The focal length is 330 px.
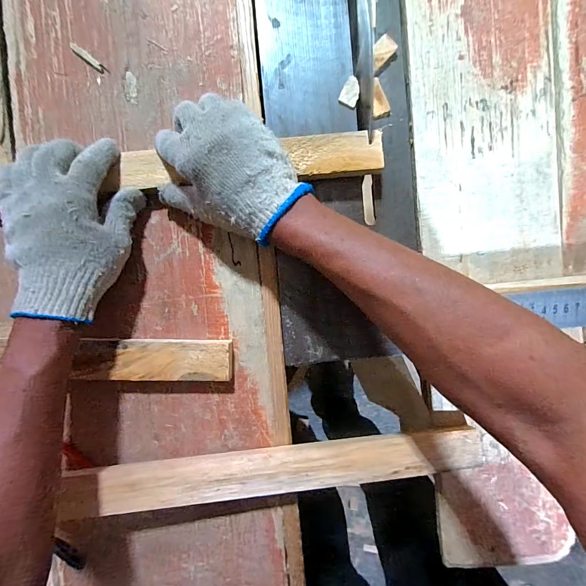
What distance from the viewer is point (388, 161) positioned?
34.8cm

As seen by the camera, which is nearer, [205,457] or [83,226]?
[83,226]

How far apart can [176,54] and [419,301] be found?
13.55 inches

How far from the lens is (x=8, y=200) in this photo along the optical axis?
0.293 metres

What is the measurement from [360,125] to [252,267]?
187mm

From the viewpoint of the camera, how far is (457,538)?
349 mm

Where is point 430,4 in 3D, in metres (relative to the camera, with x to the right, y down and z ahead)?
(0.142, -0.298, 0.341)

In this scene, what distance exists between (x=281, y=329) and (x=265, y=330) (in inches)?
0.65

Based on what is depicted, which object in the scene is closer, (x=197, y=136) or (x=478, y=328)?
(x=478, y=328)

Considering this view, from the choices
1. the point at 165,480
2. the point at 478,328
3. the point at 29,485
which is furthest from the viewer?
the point at 165,480

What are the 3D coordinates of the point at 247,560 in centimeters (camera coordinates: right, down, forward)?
(-4.8, 28.0, 34.6)

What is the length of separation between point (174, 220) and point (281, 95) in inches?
6.74

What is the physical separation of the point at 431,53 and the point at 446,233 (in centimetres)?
18.7

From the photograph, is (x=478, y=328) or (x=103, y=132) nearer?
(x=478, y=328)

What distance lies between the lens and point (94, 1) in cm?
34.2

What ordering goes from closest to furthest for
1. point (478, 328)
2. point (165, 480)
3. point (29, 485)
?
point (478, 328)
point (29, 485)
point (165, 480)

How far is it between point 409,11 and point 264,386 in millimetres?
416

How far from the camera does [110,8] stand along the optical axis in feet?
1.123

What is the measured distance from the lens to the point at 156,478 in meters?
0.313

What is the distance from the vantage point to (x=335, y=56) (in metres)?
0.343

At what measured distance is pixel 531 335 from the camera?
19.6cm

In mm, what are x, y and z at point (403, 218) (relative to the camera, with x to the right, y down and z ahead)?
(117, -80, 350)

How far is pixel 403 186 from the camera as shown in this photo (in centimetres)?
34.9
